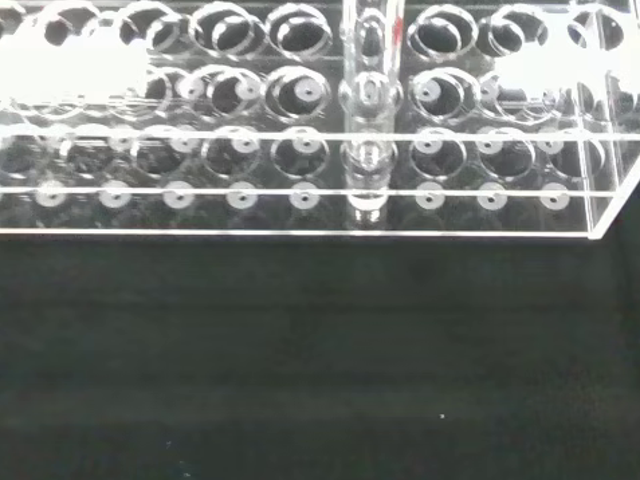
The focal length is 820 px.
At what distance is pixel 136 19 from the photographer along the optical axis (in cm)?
27.4

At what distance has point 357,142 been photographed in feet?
0.87

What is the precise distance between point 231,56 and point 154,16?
2.8cm

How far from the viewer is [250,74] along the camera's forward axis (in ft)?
0.88

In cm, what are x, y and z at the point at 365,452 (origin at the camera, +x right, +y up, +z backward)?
(1.5, -7.1, -27.2)

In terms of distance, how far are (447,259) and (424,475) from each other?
0.08 m

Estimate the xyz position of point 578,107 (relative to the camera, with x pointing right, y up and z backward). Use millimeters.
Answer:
(84, 43, -264)

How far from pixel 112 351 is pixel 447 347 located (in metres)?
0.12

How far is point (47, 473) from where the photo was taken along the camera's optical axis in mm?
272

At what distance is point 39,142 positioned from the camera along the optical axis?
0.956ft

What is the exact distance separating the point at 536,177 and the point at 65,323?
0.569 ft

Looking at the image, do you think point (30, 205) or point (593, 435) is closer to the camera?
point (593, 435)

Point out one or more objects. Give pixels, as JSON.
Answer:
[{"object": "clear plastic rack", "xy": [298, 216]}, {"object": "clear test tube", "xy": [372, 62]}]

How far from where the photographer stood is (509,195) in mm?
281

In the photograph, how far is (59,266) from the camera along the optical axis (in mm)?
306

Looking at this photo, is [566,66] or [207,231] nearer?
[566,66]

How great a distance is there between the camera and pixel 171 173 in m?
0.28
